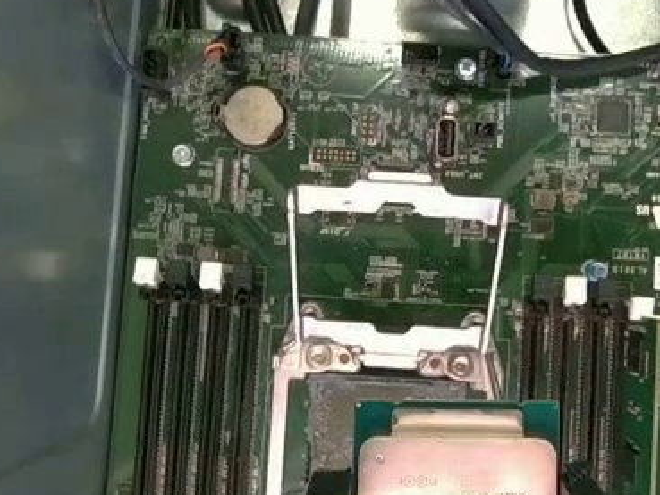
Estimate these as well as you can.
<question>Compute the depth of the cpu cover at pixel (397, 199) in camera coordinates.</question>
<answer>Maybe 9.4 in.</answer>
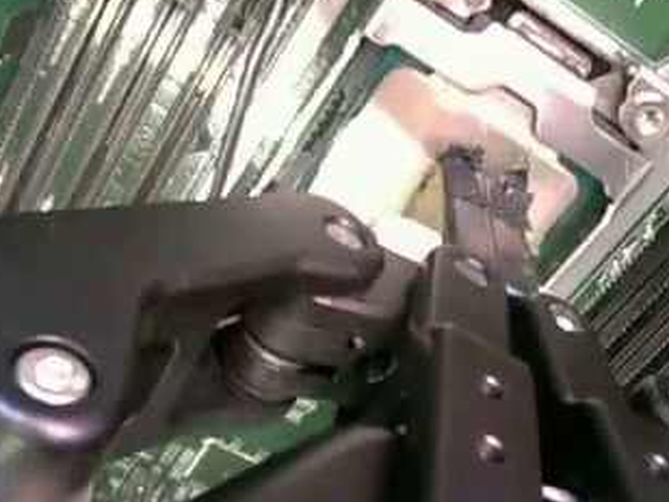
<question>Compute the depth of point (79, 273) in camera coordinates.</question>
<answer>Maybe 3.3 in.</answer>
